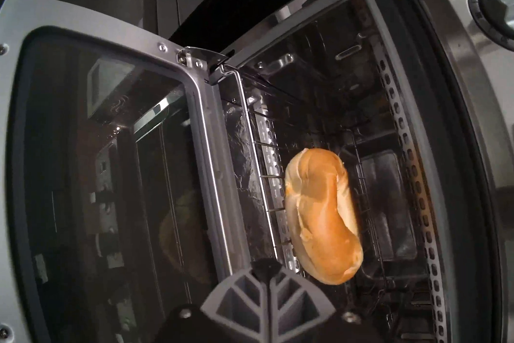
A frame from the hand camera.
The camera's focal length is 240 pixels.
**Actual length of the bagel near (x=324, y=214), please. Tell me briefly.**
Best guess, 10.7 cm.

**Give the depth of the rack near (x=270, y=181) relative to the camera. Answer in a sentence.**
The depth is 27.8 cm.

